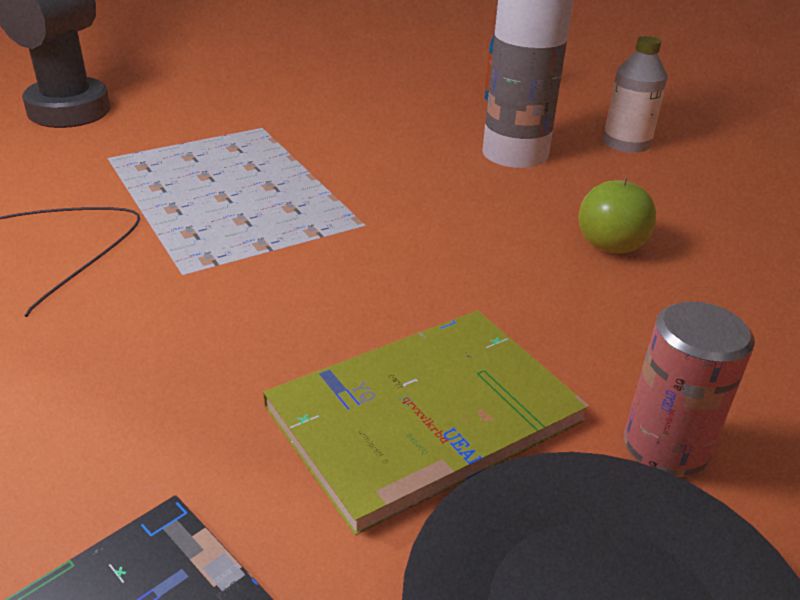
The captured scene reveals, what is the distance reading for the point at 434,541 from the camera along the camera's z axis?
51.5cm

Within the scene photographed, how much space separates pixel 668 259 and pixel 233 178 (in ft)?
1.697

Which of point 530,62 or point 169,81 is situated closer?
point 530,62

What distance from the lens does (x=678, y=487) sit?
0.558 m

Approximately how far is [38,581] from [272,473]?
6.56 inches

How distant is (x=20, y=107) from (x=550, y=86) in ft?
2.428

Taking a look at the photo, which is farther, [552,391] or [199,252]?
[199,252]

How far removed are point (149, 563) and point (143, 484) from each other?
0.077 meters

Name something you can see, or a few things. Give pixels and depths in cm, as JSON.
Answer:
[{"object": "book", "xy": [419, 416], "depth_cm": 60.6}, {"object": "can", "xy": [687, 386], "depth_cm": 53.3}]

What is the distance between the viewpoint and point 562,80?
1.265m

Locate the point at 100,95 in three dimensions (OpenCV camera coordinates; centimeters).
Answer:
(-41.1, -28.1, 106.6)

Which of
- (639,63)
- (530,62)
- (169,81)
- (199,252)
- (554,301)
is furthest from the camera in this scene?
(169,81)

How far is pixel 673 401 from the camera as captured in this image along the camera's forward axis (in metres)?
0.545

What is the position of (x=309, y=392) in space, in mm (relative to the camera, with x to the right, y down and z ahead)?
(-73, 74, 624)

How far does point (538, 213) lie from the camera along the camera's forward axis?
35.71 inches

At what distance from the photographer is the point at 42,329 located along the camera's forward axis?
2.309 ft

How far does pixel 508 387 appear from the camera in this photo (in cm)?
63.7

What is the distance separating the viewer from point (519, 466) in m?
0.569
